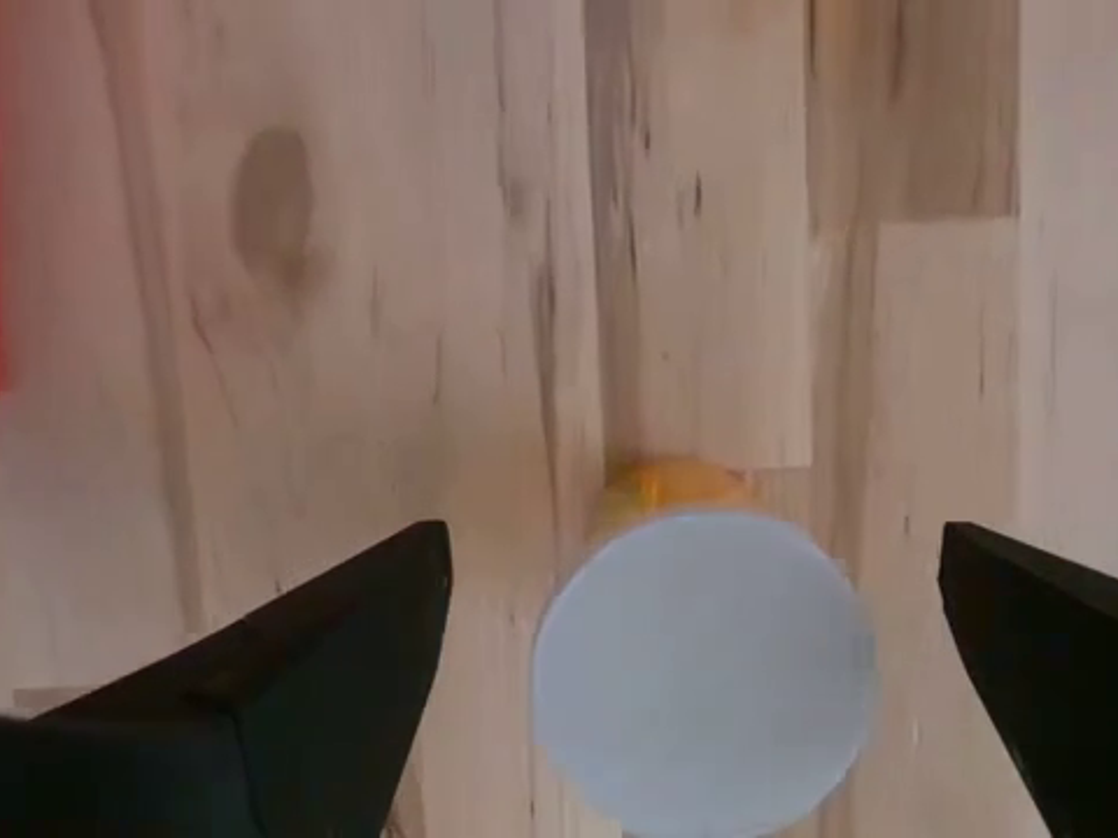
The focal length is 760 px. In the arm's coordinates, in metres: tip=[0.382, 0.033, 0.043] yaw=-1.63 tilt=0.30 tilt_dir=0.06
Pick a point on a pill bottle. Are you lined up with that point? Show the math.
Pill bottle: pixel (704, 666)
Spot straight below the gripper: (708, 549)
Offset right in the image ≈ -0.001 m
Offset up in the image ≈ -0.011 m
Image right, in the arm's axes = (cos(yaw), sin(yaw)) = (cos(-1.63), sin(-1.63)) = (-0.059, -0.998)
Image up, in the arm's axes = (-sin(yaw), cos(yaw)) = (0.998, -0.059)
Move = offset right × image right + offset up × image up = -0.001 × (-0.059, -0.998) + (-0.011) × (0.998, -0.059) = (-0.011, 0.002) m
Goal = tip + move = (0.382, 0.033) + (-0.011, 0.002) = (0.371, 0.035) m
Distance to move = √((-0.011)² + 0.002²) = 0.011 m
Lined up (within 0.02 m)? 0.011 < 0.02, so yes
